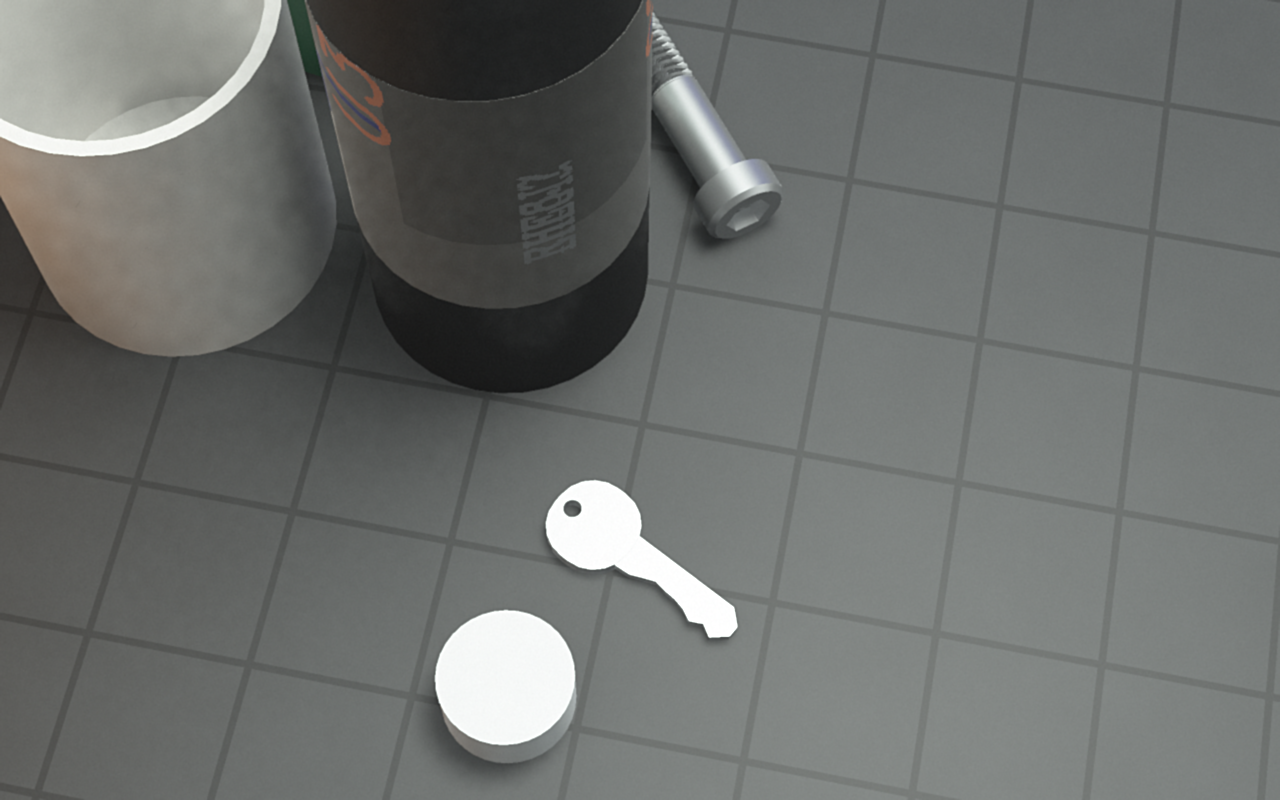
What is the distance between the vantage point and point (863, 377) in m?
0.464

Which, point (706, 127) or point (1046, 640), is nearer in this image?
point (1046, 640)

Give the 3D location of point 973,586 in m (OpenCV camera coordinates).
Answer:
(0.068, 0.038, 0.445)

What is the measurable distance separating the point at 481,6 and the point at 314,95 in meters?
0.166

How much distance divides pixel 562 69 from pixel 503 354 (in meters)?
0.100

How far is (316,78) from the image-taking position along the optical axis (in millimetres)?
495

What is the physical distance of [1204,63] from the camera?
49.7 cm

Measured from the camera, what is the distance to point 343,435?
1.504ft

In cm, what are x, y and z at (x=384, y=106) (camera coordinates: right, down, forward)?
(-4.3, -4.9, 36.7)

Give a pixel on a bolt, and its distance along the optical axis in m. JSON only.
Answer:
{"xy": [709, 148], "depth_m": 0.470}

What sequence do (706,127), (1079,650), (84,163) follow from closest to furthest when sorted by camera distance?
1. (84,163)
2. (1079,650)
3. (706,127)

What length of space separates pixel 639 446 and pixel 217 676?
0.098 meters

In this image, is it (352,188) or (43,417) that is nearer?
(352,188)

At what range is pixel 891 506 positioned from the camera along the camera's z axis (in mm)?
452

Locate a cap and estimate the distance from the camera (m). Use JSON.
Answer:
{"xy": [506, 686], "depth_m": 0.421}

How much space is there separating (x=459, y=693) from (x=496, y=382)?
71 millimetres

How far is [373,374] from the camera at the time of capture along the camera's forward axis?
46.4 centimetres

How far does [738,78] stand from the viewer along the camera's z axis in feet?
1.625

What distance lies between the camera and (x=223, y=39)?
1.522 ft
